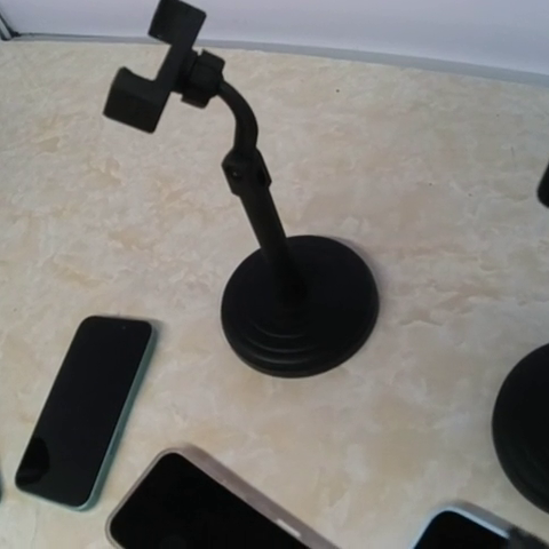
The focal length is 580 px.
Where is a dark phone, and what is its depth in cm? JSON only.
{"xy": [89, 400], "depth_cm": 41.3}
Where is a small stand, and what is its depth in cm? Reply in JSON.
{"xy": [300, 300], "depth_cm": 39.8}
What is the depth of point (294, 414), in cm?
37.0
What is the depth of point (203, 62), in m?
0.255
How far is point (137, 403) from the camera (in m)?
0.410
